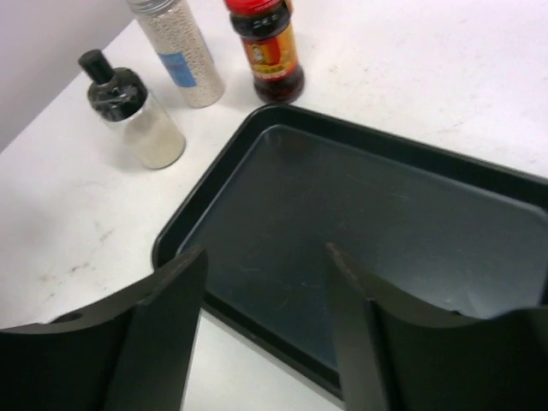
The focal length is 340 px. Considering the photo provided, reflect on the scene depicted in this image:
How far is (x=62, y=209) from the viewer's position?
432 mm

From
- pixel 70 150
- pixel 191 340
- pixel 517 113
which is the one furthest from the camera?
pixel 70 150

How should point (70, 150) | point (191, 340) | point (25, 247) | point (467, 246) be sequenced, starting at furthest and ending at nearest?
point (70, 150)
point (25, 247)
point (467, 246)
point (191, 340)

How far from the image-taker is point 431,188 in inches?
13.01

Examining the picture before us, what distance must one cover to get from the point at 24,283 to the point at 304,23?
0.51 m

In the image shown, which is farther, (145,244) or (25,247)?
(25,247)

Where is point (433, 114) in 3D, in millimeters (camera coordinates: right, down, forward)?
(176, -105, 372)

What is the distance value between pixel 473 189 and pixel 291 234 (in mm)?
180

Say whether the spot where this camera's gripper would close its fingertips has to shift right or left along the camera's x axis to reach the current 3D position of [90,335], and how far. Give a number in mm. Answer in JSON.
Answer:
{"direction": "left", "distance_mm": 27}

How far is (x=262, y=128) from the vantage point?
0.41 m

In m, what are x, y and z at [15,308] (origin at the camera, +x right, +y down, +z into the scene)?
(-0.291, 0.112, 0.373)

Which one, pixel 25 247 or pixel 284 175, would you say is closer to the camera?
pixel 284 175

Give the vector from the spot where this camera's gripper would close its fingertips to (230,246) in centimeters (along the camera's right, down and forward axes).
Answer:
(-4.1, 2.0, 20.1)

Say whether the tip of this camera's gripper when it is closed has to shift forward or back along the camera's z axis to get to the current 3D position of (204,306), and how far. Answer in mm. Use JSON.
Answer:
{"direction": "forward", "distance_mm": 156}

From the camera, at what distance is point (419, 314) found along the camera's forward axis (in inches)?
2.81

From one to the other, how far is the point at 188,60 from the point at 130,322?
1.281 ft

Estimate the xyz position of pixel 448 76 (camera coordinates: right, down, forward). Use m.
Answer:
(0.203, -0.155, 0.393)

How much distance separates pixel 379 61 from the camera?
16.92 inches

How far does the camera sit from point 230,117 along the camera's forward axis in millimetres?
441

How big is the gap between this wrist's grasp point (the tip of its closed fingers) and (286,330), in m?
0.17

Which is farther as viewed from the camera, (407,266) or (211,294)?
(211,294)

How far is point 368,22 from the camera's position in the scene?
47.0 centimetres

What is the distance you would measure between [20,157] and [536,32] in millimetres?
718

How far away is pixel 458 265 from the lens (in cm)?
29.1

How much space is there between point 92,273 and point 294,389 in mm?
252

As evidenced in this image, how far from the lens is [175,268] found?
0.11 meters

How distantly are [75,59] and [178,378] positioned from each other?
70.6cm
